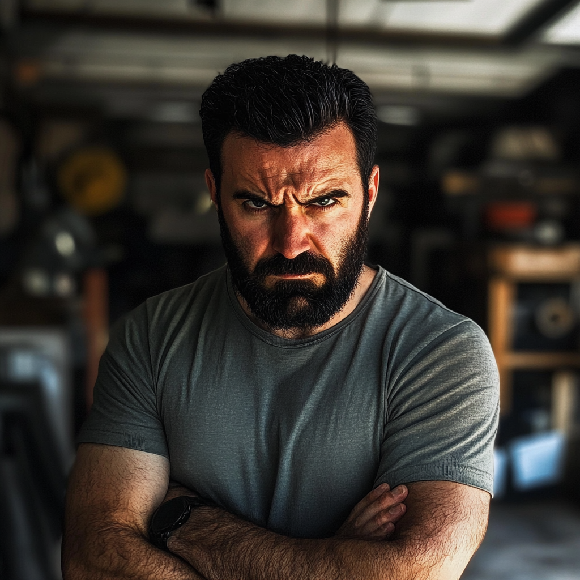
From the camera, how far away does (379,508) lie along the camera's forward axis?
1.06m

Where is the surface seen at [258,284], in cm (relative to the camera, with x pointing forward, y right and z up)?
(116, -5, 1)

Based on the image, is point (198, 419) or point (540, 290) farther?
point (540, 290)

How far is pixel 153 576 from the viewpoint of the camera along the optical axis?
3.51ft

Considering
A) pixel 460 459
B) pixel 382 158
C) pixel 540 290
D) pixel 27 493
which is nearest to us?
pixel 460 459

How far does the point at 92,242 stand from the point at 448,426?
11.6 ft

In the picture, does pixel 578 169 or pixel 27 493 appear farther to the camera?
pixel 578 169

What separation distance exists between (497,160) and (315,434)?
349cm

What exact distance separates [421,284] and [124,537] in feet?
14.0

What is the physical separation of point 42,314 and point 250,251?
248 centimetres

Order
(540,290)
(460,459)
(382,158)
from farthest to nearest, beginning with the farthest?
(382,158) → (540,290) → (460,459)

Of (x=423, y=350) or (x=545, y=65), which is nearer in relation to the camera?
(x=423, y=350)

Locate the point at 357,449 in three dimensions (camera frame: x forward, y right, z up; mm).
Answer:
(1130, 108, -255)

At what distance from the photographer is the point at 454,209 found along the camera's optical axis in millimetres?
4809

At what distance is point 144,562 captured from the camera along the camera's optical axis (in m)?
1.08

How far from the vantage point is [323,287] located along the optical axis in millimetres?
1143

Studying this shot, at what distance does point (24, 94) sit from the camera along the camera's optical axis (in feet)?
15.0

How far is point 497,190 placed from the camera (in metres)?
4.50

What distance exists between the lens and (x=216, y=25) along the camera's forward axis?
3607mm

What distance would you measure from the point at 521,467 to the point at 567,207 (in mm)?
1698

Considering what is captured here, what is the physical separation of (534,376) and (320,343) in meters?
3.29

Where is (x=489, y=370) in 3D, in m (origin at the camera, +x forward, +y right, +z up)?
(1.15, 0.33, -0.13)

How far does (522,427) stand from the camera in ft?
13.1
